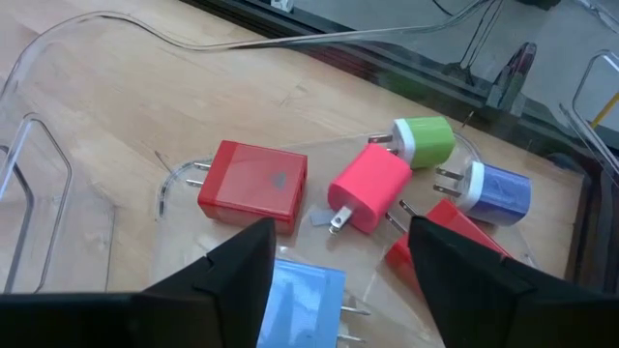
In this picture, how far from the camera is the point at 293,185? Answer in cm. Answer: about 18.2 cm
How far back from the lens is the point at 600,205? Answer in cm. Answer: about 19.7 cm
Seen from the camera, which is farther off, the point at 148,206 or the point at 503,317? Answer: the point at 148,206
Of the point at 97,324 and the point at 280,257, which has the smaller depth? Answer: the point at 97,324
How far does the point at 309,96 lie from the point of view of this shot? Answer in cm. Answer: about 25.5 cm
